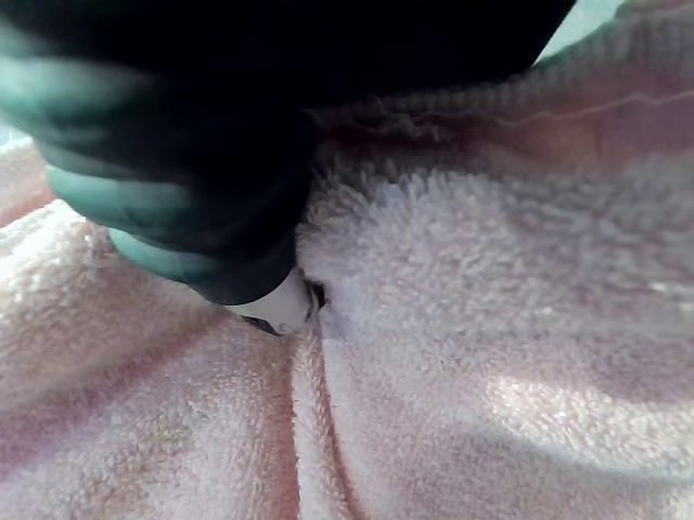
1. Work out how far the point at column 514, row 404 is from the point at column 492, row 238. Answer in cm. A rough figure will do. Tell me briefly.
Looks like 4cm.
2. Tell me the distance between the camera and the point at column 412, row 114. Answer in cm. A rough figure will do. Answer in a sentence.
The depth is 7cm.
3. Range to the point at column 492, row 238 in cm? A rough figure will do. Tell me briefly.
Maybe 7cm.
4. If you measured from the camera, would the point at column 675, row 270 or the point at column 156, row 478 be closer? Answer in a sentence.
The point at column 675, row 270 is nearer the lens.
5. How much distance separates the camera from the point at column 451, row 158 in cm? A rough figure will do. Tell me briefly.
Estimated at 7cm.
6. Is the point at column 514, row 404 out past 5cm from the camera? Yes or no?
yes
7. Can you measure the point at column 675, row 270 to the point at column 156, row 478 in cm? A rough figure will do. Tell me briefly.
roughly 13cm
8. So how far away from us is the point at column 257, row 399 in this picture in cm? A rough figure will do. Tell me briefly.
Close to 9cm.
